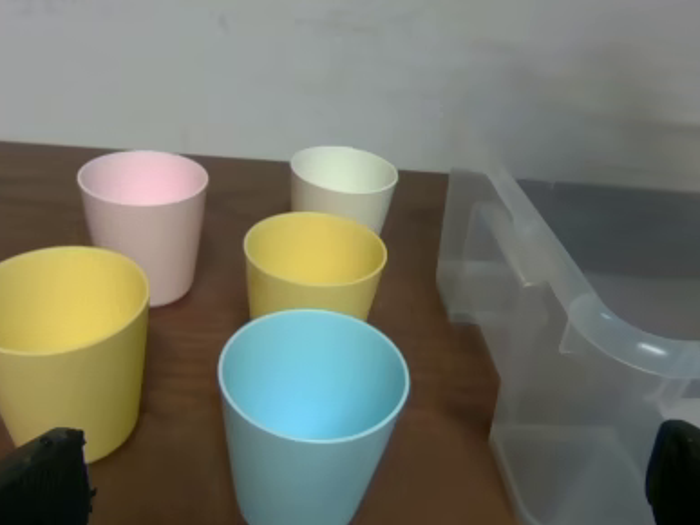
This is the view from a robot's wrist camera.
I need the actual distance from the spot at (125, 263) to the spot at (641, 440), not the on-screen one.
Options: 240 mm | 56 mm | 116 mm
Answer: 240 mm
Of the two, the spot at (245, 8) and the spot at (272, 504), which is closest to the camera?
Options: the spot at (245, 8) | the spot at (272, 504)
Answer: the spot at (272, 504)
The spot at (114, 209) and the spot at (4, 337): which one is nearer to the camera?
Options: the spot at (114, 209) | the spot at (4, 337)
Answer: the spot at (4, 337)
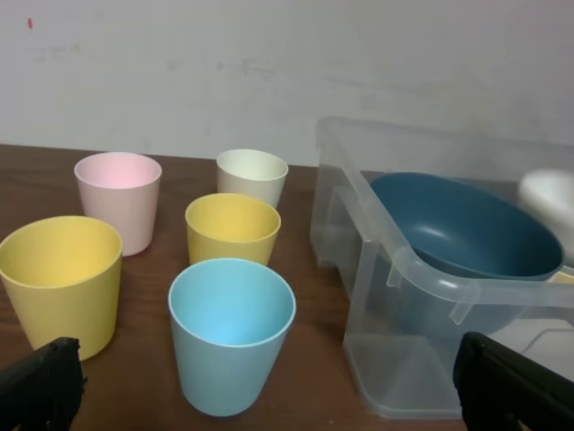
I need the actual distance from the spot at (291, 201) to the spot at (118, 19), not the on-screen one.
Options: 229 mm | 322 mm
Answer: 322 mm
Of the two, the spot at (441, 399) and the spot at (118, 19), which is closest to the camera?
Options: the spot at (441, 399) | the spot at (118, 19)
Answer: the spot at (441, 399)
The spot at (81, 47) and the spot at (536, 182): which one is nearer to the camera?
Options: the spot at (536, 182) | the spot at (81, 47)
Answer: the spot at (536, 182)
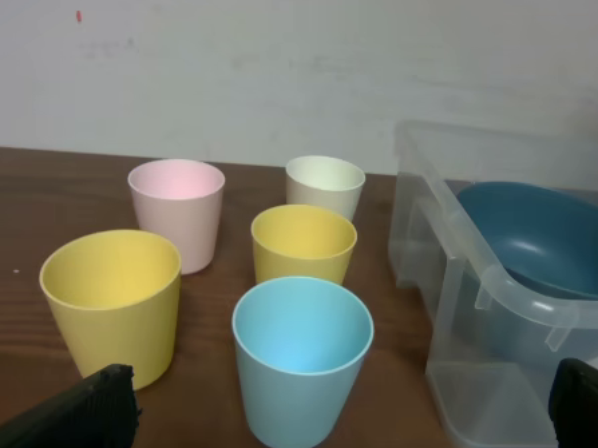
I need the actual distance from the spot at (364, 92) to the spot at (111, 440), not the on-screen one.
Options: 538 mm | 766 mm | 1091 mm
Answer: 538 mm
Of the two, the spot at (111, 440) and the spot at (16, 412), which is closest to the camera?
Options: the spot at (16, 412) | the spot at (111, 440)
Answer: the spot at (111, 440)
The spot at (72, 393) and the spot at (364, 92): which one is nearer to the camera?
Options: the spot at (364, 92) | the spot at (72, 393)
Answer: the spot at (72, 393)
